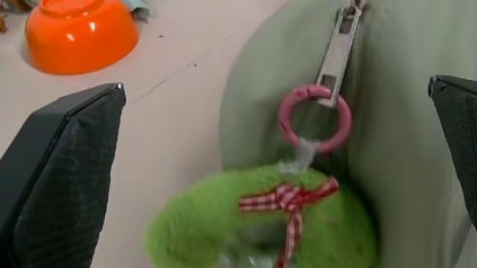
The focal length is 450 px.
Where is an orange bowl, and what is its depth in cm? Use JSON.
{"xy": [82, 30], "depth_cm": 40.3}
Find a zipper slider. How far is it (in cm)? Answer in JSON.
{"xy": [350, 15], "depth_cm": 13.8}
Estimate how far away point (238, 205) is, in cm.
13.2
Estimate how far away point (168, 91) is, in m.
0.378
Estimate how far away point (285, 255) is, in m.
0.133
